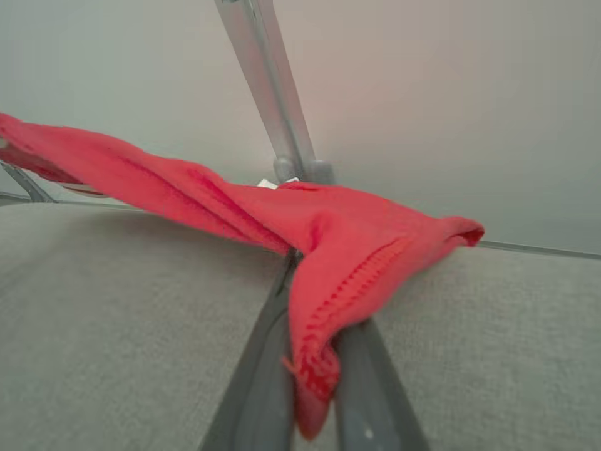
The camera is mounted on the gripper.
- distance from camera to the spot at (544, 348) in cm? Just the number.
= 14.5
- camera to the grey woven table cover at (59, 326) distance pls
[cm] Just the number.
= 21.7
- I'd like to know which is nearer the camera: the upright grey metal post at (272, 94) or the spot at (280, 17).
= spot at (280, 17)
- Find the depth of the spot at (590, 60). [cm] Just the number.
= 27.7
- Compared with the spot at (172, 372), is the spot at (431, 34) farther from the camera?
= Yes.
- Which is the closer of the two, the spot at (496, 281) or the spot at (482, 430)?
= spot at (482, 430)
